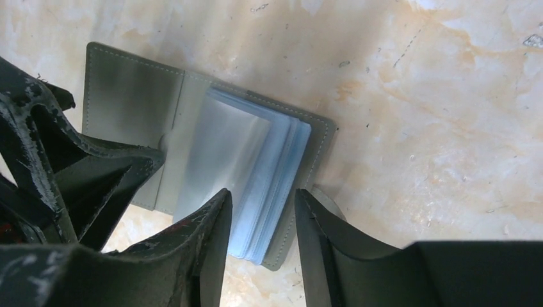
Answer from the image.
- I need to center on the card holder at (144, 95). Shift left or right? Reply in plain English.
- left
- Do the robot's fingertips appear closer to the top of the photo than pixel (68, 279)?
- Yes.
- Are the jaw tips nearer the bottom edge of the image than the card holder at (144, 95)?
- Yes.
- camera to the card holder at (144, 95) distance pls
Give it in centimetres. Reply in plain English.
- About 19.5 cm.
